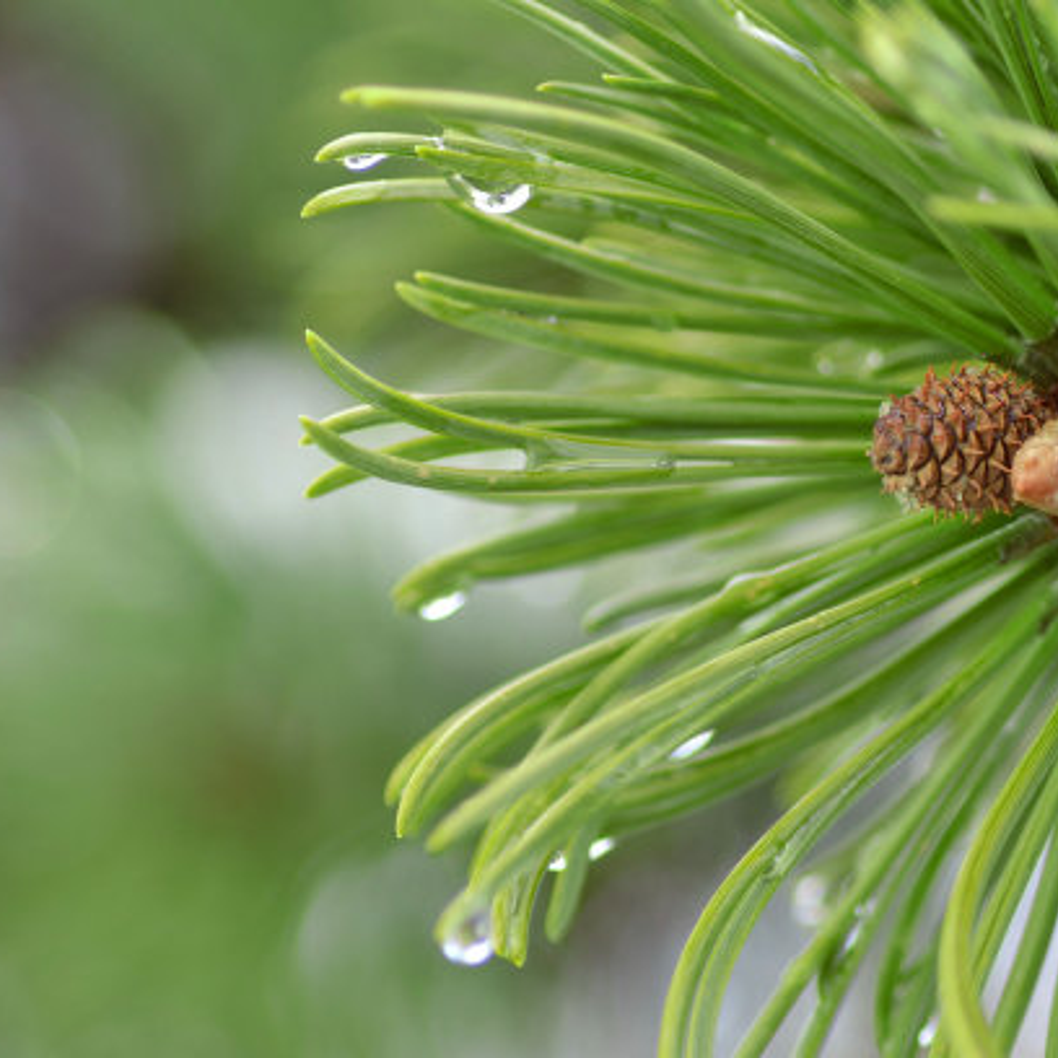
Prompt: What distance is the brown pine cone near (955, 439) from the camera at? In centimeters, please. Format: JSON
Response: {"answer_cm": 11}

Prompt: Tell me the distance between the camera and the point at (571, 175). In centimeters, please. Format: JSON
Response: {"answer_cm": 11}

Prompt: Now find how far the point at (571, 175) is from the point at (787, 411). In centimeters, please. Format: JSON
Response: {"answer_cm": 2}

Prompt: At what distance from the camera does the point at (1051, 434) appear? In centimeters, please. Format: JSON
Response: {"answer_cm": 11}

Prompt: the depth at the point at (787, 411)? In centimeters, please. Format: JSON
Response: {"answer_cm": 12}

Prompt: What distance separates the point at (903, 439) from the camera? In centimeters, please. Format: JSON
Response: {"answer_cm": 11}

